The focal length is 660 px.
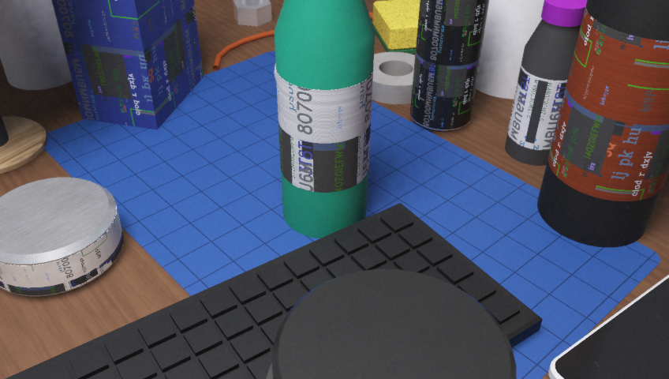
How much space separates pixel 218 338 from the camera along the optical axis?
0.362 metres

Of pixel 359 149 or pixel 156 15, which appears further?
pixel 156 15

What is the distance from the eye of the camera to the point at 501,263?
43.6cm

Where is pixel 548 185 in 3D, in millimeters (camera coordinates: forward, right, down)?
(459, 149, -3)

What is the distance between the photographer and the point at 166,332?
1.197ft

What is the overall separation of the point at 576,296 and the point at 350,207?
0.154 m

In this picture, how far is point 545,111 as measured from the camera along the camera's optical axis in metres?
0.497

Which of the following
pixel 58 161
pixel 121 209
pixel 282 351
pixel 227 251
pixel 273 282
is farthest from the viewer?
pixel 58 161

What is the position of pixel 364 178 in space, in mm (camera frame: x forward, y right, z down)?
(442, 20, -8)

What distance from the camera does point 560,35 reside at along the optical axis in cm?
46.8

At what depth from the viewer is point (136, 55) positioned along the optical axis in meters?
0.522

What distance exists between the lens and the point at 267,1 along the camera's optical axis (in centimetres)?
74.0

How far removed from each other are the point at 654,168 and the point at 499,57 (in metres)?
0.215

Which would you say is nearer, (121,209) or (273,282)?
(273,282)

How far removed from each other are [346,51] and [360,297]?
190 millimetres

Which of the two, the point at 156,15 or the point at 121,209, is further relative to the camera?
the point at 156,15

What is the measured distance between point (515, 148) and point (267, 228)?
0.211 meters

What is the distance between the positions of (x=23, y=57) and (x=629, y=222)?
521mm

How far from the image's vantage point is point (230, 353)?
354 millimetres

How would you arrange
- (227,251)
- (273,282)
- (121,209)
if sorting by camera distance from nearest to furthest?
(273,282) < (227,251) < (121,209)

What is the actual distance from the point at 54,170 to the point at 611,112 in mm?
403

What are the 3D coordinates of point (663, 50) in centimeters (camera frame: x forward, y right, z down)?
(36.2, 18.0, -7.6)

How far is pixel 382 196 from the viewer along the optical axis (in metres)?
0.492
